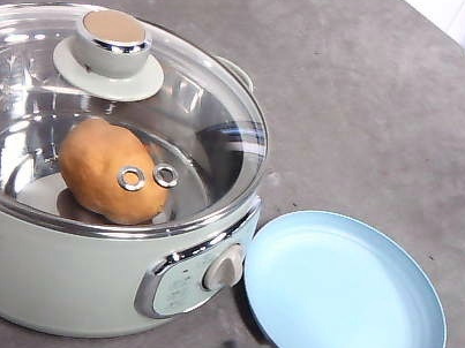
From the viewpoint of someone facing the lens, which side is the knob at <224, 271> on when compared to the orange-brown potato, left or right?
Left

If the image is given a quarter turn clockwise, would the orange-brown potato end up above or below the knob?
Above

If a marble started at the plate at <339, 297> and rolled straight toward the left edge of the photo, would it cross the photo's centre line?
Yes

If the robot was trying to centre the plate at <339, 297>, did its aim overshoot to the right?
No

